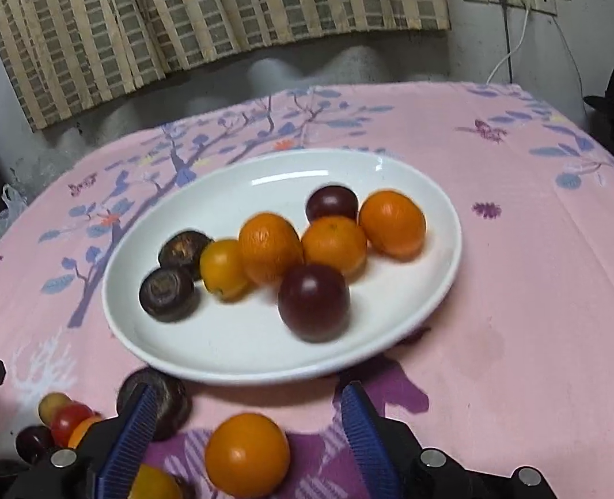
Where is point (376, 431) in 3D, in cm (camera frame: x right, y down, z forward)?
(2.0, 4.8, 8.5)

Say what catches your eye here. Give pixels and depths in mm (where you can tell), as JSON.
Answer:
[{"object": "white plate", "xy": [191, 354], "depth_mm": 195}, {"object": "loose orange", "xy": [247, 455], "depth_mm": 121}, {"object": "dark purple fruit", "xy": [162, 401]}, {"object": "pink tablecloth", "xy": [536, 338], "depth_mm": 169}]

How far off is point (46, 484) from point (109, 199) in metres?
0.446

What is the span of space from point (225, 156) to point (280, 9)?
623mm

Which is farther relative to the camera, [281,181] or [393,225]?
[281,181]

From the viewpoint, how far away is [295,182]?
334 millimetres

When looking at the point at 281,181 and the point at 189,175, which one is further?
the point at 189,175

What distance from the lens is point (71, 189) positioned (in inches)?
19.74

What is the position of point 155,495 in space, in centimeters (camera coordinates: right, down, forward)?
(-6.1, 10.3, 11.3)

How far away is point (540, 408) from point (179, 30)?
3.266 feet

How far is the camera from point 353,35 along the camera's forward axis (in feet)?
2.926

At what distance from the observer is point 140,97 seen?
40.04 inches

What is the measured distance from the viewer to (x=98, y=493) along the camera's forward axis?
0.053 meters

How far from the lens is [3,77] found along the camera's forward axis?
91.1 centimetres

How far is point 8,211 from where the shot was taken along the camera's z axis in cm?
95.6

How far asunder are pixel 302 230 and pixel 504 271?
0.156 m

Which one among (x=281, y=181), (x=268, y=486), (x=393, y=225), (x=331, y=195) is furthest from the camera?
(x=281, y=181)

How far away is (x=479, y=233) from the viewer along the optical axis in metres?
0.248
